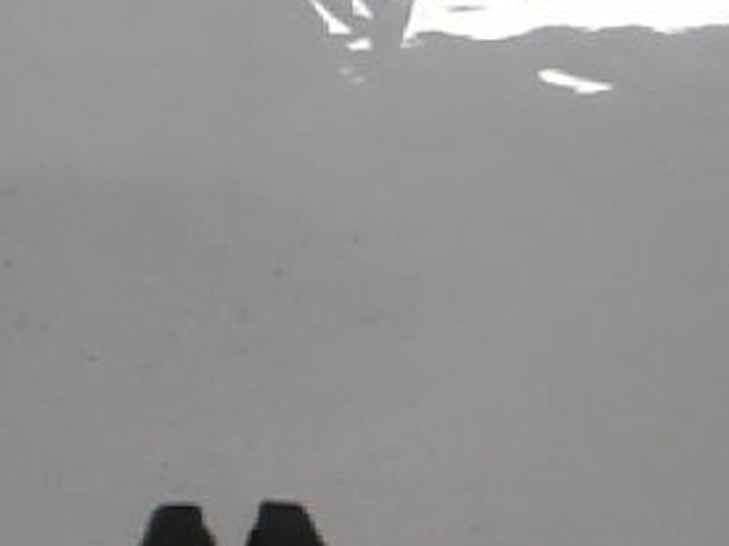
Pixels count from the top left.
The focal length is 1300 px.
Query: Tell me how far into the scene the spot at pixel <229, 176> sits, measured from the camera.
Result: 6.5 in
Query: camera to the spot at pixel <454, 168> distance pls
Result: 6.6 in
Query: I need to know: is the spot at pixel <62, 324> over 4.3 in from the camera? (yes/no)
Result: yes
